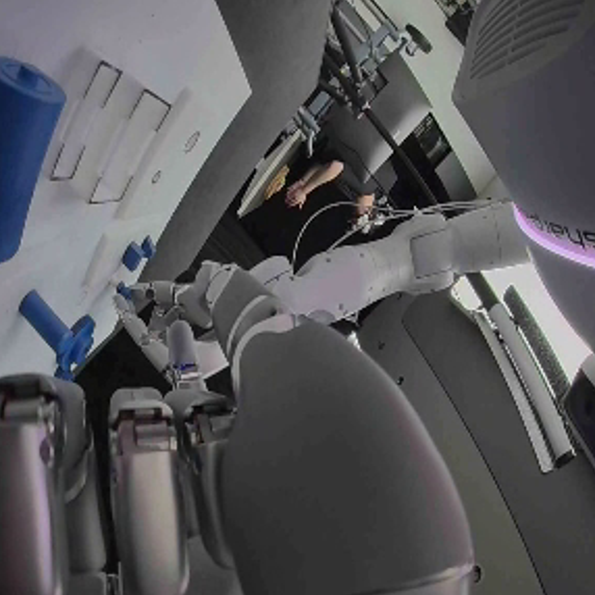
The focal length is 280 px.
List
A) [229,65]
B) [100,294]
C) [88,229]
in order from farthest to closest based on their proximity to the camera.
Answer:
[100,294], [229,65], [88,229]

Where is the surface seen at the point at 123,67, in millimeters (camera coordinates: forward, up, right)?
(123, 110, -92)

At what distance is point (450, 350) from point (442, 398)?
30.8cm

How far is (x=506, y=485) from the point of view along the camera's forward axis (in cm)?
111.9

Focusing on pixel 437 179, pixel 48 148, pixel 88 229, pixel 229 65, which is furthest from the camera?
pixel 437 179

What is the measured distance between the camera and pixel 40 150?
71 millimetres

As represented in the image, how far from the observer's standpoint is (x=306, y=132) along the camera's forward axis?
1540mm

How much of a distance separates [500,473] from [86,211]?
5.907 feet

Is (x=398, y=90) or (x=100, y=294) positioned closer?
(x=100, y=294)

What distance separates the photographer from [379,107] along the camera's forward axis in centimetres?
146.1

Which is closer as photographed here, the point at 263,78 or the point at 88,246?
the point at 88,246

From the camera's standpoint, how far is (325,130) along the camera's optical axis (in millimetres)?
1620

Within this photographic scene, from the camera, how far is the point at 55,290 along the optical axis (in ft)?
0.584

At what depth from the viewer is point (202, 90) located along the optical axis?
8.87 inches

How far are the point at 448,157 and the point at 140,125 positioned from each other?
3.357m

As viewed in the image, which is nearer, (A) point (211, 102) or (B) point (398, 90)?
(A) point (211, 102)

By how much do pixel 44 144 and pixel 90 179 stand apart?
2.80 inches

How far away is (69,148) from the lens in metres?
0.108

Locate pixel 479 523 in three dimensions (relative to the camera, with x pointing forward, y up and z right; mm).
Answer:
(1121, -895, 1012)

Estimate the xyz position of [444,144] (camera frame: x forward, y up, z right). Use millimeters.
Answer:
(2746, 1363, 1590)

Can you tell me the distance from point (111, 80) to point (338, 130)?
1.680 meters

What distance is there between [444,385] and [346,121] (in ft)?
4.927

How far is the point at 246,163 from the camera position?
0.630 metres
